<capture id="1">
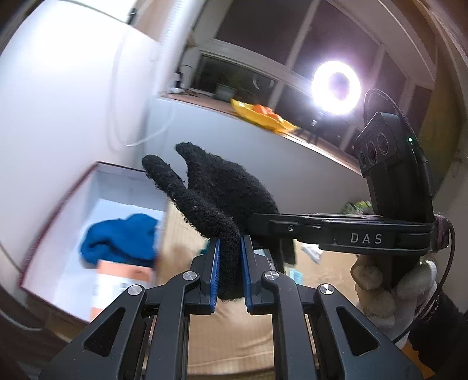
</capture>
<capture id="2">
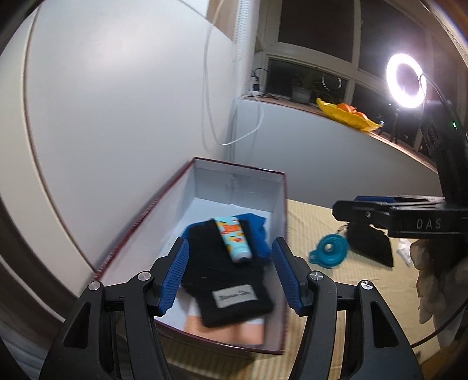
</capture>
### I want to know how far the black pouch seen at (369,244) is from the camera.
Estimated at 11 inches.

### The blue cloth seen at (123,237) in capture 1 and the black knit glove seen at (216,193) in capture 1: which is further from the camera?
It's the blue cloth.

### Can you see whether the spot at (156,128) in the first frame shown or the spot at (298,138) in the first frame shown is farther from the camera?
the spot at (298,138) in the first frame shown

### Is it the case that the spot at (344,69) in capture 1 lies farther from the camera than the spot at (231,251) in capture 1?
yes

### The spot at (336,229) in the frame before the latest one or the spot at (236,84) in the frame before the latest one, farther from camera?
That's the spot at (236,84) in the frame before the latest one.

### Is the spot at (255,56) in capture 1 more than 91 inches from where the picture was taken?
no

